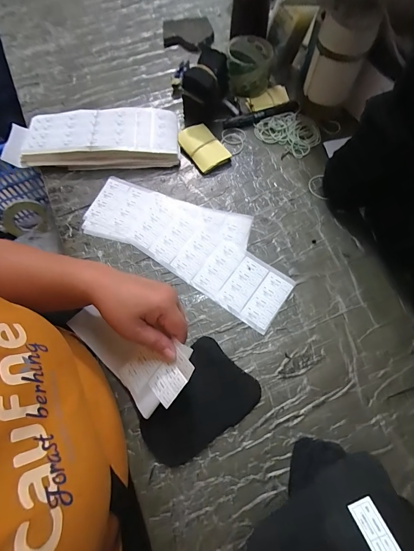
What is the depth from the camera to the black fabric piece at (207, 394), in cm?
38.1
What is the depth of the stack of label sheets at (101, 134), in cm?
54.0
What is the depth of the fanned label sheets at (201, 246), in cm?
47.8
